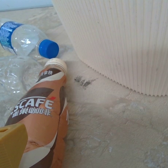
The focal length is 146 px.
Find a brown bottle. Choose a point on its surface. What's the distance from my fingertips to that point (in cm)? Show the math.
Where the fingertips would meet: at (99, 131), depth ≈ 9.4 cm
Brown bottle: at (42, 116), depth ≈ 12.3 cm
Ahead = object depth − fingertip depth = 12.3 − 9.4 = 2.9 cm
Right of the fingertips ≈ -4.8 cm
Down from the fingertips ≈ -0.2 cm
Straight-line distance = √(ahead² + right² + down²) = √(2.9² + (-4.8)² + (-0.2)²) = 5.6 cm
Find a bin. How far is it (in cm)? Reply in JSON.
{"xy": [139, 39], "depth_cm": 11.8}
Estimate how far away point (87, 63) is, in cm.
22.5
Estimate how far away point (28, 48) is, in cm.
24.8
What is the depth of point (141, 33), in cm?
11.4
